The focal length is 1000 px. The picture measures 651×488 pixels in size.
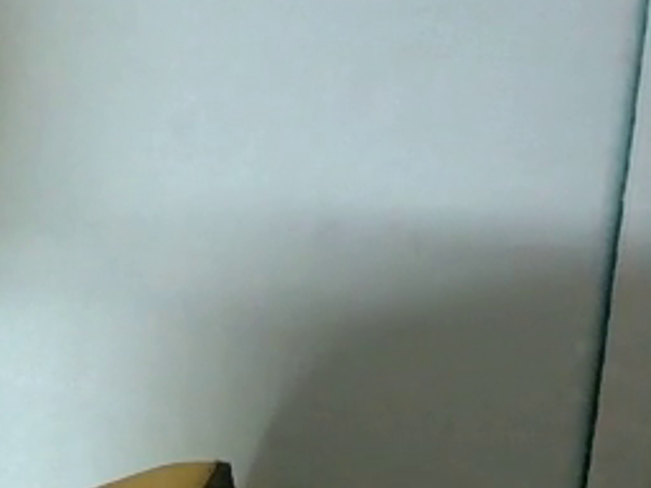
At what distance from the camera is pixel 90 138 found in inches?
4.36

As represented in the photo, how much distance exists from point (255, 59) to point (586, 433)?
4.8 centimetres

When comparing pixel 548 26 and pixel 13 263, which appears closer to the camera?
pixel 548 26

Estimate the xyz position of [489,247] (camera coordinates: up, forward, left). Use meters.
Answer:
(0.000, 0.089, -0.015)

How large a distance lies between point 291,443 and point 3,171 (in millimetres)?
47

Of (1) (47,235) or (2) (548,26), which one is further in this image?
(1) (47,235)

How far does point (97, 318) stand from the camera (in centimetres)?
10.9

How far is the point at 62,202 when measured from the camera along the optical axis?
112mm

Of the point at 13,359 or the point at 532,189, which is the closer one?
the point at 532,189

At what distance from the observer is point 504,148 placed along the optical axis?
0.088 metres

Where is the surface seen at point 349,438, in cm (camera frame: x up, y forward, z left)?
(-1.8, 9.5, -0.2)

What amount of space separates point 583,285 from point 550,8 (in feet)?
0.082

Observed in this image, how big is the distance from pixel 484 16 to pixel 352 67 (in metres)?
0.014

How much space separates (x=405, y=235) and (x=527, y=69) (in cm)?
1.9

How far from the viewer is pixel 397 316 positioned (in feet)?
0.305

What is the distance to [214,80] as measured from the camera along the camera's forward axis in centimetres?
10.3

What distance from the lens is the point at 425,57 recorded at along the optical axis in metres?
0.092

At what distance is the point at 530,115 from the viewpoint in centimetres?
8.7

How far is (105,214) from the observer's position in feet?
0.358

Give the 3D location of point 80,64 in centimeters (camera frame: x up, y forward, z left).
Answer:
(2.0, 11.2, 2.7)
